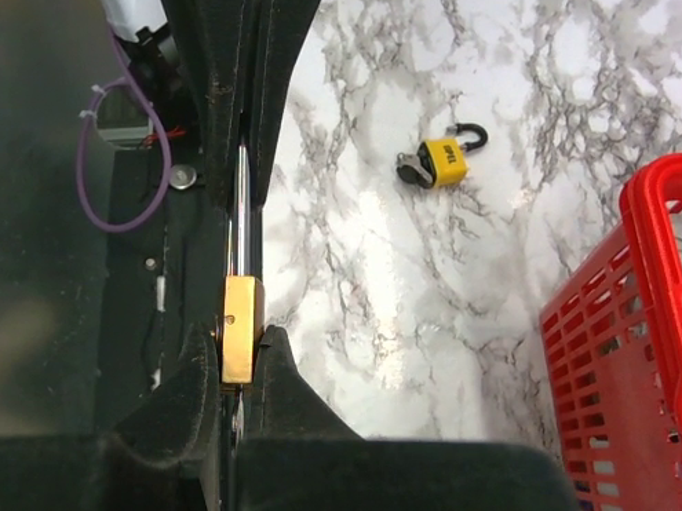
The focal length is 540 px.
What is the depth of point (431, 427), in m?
0.49
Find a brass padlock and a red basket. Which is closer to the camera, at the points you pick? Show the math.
Brass padlock: at (437, 165), depth ≈ 53.5 cm
Red basket: at (620, 328), depth ≈ 34.4 cm
Depths: 34.4 < 53.5
Answer: red basket
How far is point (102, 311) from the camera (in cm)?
54.6
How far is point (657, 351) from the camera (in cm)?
28.2
